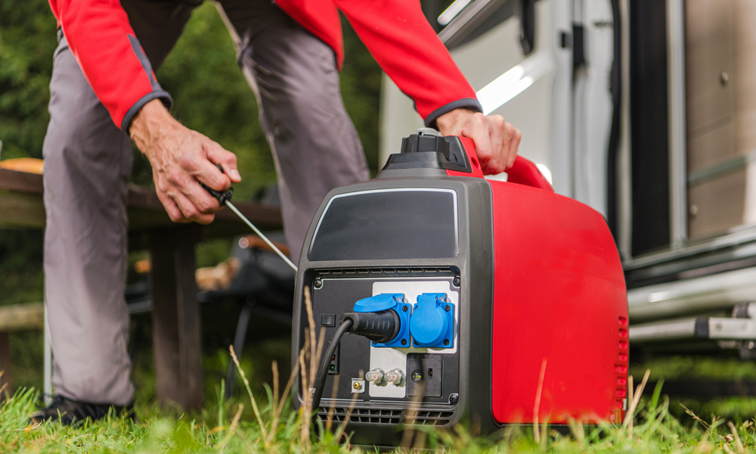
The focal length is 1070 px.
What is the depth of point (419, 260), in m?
1.551
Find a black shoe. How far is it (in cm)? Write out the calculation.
Location: (78, 412)
Endpoints: (29, 417), (133, 409)
Span in the image = √((133 - 29)² + (417 - 409)²) = 104 px
Actual span ≈ 19.1 cm
Depth = focal length × actual span / span in the image = 1070 × 19.1 / 104 = 196.5 cm
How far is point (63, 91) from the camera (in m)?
2.080
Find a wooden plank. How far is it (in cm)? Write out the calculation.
Location: (176, 319)
Endpoints: (171, 230), (182, 407)
Span in the image = √((182 - 171)² + (407 - 230)²) = 177 px
Actual span ≈ 44.3 cm
Depth = focal length × actual span / span in the image = 1070 × 44.3 / 177 = 267.8 cm
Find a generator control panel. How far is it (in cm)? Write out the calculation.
Location: (408, 346)
Endpoints: (313, 305), (458, 364)
Span in the image = √((458 - 313)² + (364 - 305)²) = 157 px
Actual span ≈ 22.9 cm
Depth = focal length × actual span / span in the image = 1070 × 22.9 / 157 = 156.1 cm
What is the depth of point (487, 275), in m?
1.545
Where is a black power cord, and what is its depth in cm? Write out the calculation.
Location: (356, 326)
Endpoints: (312, 394), (390, 309)
Span in the image = √((390 - 312)² + (394 - 309)²) = 115 px
Actual span ≈ 16.7 cm
Depth = focal length × actual span / span in the image = 1070 × 16.7 / 115 = 155.4 cm
